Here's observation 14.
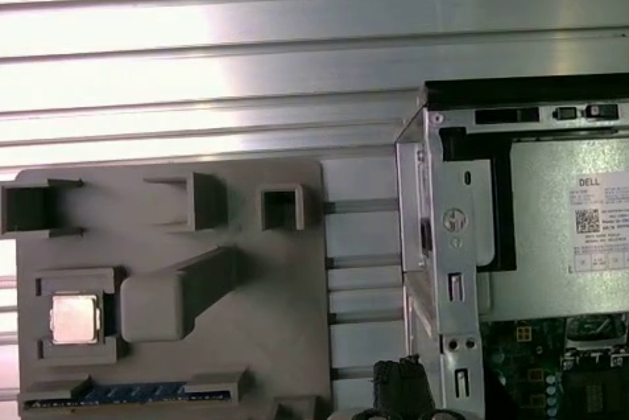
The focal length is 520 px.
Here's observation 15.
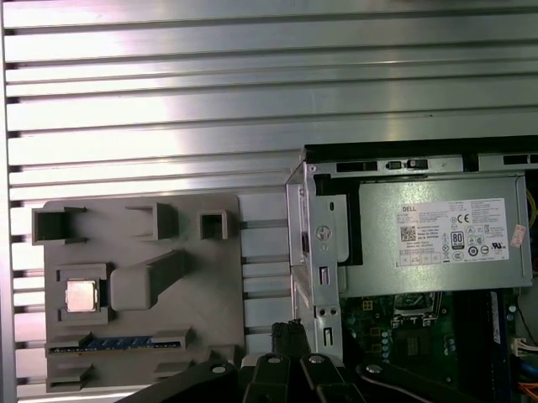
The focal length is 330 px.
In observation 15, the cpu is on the left.
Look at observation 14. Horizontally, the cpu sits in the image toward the left.
